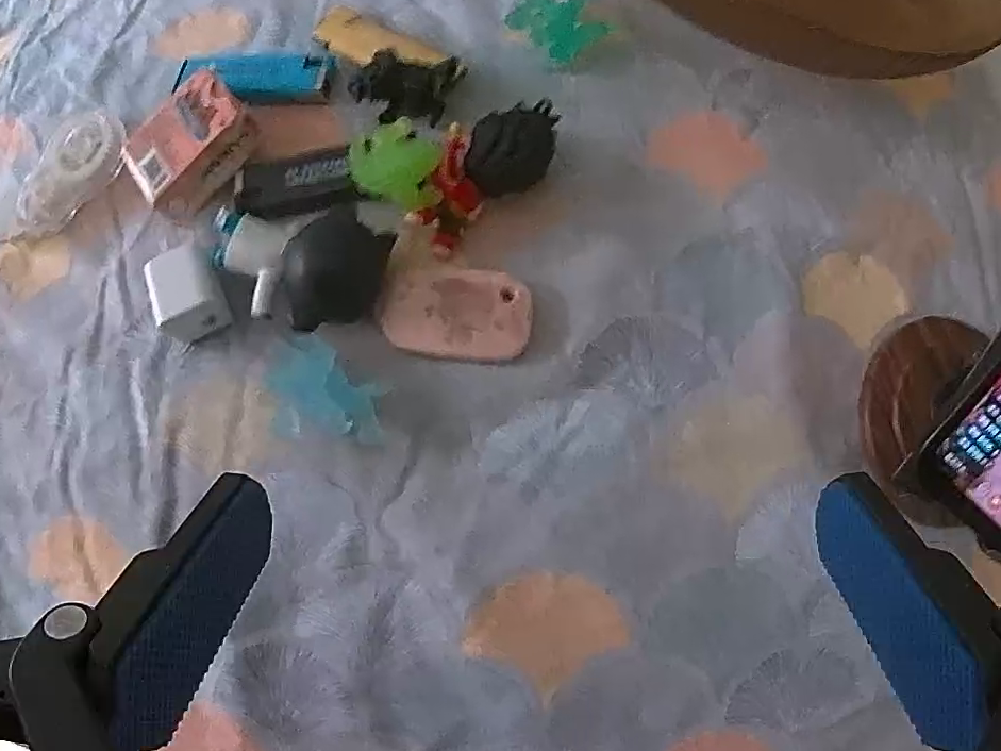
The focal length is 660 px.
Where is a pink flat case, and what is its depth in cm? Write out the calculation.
Location: (456, 311)
Edge pixels: (451, 358), (459, 267)
Size in the image = sqrt((459 - 451)^2 + (358 - 267)^2) = 91 px
Actual size ≈ 3.4 cm
Depth = focal length * actual size / size in the image = 660 * 3.4 / 91 = 24.7 cm
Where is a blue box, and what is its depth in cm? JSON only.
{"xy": [255, 74], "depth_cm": 27.3}
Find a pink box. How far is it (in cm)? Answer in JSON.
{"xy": [192, 152], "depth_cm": 24.3}
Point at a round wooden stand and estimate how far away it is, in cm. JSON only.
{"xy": [903, 388], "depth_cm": 23.8}
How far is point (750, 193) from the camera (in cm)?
27.4
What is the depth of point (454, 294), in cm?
24.5
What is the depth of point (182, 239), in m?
0.26
